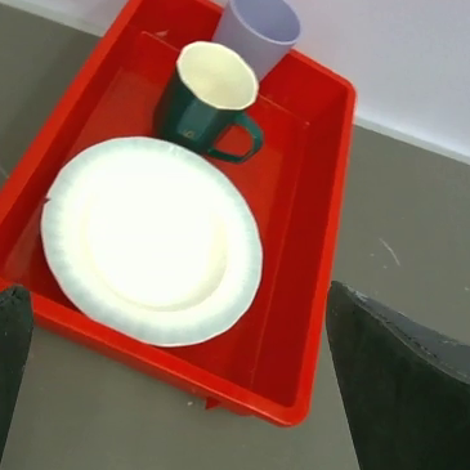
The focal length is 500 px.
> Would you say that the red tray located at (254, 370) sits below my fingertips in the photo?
yes
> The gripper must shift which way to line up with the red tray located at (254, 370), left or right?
right
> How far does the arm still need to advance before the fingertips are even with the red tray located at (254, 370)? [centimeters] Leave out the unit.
12.4
